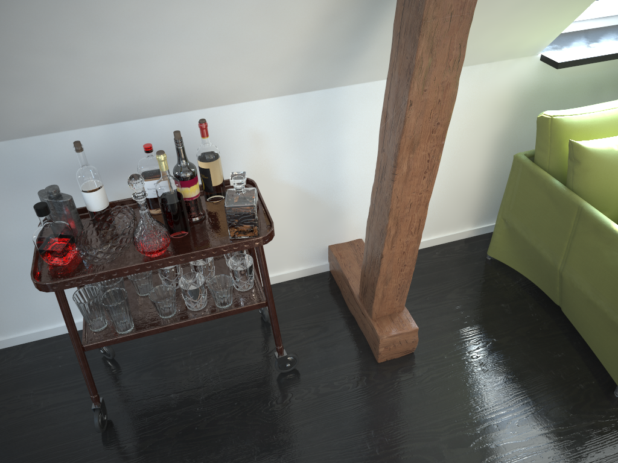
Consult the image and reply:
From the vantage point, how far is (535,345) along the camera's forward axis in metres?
2.26

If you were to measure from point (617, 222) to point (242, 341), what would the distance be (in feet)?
5.29

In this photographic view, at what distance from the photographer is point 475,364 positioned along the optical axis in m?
2.19

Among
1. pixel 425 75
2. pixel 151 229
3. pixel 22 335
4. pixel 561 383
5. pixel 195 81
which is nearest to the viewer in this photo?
pixel 425 75

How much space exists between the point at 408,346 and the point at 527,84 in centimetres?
128

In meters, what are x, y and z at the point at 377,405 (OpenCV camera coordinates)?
(0.26, 0.67, 2.06)

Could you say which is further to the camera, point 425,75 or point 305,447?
point 305,447

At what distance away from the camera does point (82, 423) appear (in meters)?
2.04

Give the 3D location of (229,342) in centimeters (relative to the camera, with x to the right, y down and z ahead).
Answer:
(-35, 49, 233)

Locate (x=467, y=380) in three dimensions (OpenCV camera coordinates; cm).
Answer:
(63, 59, 213)

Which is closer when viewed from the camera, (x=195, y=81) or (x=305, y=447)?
(x=195, y=81)

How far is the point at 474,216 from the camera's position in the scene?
2.79 metres

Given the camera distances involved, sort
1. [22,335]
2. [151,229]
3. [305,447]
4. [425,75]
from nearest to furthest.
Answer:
[425,75], [151,229], [305,447], [22,335]

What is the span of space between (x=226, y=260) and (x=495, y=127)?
1.39 m

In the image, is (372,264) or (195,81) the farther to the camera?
(372,264)

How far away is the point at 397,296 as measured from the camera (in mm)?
2143

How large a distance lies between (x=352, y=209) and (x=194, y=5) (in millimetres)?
1306

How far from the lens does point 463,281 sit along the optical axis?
8.47 feet

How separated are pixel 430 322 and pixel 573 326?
0.61 metres

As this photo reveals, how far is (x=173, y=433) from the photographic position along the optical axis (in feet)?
6.54

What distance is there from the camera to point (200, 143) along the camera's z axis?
2086 millimetres

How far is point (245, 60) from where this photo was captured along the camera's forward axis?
1.75 meters

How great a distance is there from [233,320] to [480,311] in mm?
1121
